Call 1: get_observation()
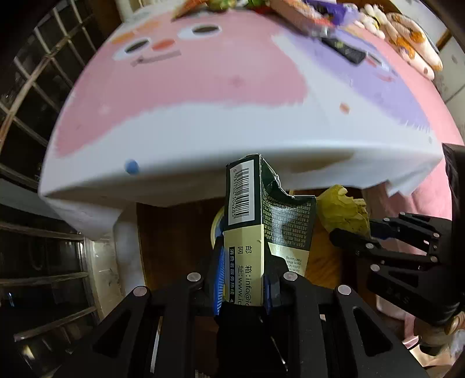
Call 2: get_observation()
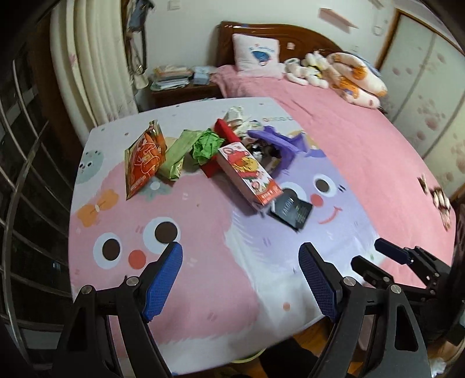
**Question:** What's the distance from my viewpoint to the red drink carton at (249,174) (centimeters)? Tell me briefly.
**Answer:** Looks like 32.0 cm.

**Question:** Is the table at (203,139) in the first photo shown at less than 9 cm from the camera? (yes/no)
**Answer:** No.

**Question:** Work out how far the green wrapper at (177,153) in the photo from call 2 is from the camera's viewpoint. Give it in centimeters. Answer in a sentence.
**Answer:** I'd say 33.3 cm.

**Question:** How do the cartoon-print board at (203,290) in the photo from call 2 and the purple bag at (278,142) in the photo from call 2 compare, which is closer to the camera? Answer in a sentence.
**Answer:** The nearer one is the cartoon-print board.

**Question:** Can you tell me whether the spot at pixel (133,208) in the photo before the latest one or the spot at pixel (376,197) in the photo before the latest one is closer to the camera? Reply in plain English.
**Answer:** the spot at pixel (376,197) in the photo before the latest one

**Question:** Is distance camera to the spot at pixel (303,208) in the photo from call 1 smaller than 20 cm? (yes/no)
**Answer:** Yes.

